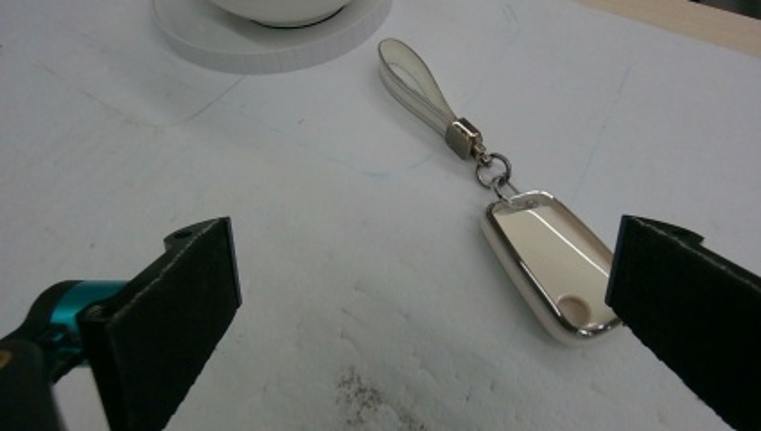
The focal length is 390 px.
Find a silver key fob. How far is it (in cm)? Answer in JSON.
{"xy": [555, 259], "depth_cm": 15.9}
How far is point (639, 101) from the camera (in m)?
0.222
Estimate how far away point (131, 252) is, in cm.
18.0
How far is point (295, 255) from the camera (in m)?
0.178
